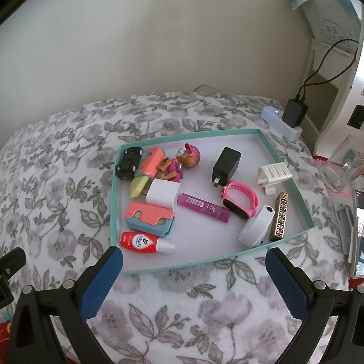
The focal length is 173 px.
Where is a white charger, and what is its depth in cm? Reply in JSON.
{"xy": [163, 194], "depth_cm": 24.5}
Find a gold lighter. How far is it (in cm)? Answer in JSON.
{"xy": [280, 217], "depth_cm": 23.1}
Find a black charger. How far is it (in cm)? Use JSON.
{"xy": [226, 165], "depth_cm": 25.9}
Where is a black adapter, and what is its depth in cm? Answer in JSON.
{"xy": [296, 112], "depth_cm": 31.1}
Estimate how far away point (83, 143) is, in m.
0.362
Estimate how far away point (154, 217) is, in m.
0.234
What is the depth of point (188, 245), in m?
0.232
